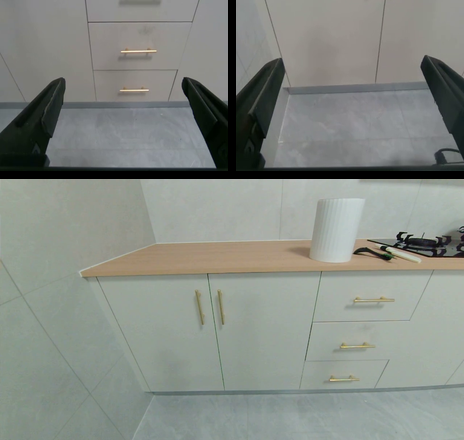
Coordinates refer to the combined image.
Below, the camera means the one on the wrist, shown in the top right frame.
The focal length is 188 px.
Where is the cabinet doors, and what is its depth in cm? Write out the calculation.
Pixel: (328, 23)
Endpoints: (274, 26), (381, 26)
Size in the image = 381 - 274 = 107 px
Real size ≈ 38.5 cm
Distance = focal length * real size / size in the image = 188 * 38.5 / 107 = 67.6 cm
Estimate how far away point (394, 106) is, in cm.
89.6
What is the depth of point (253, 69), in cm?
59.7
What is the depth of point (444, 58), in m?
0.786
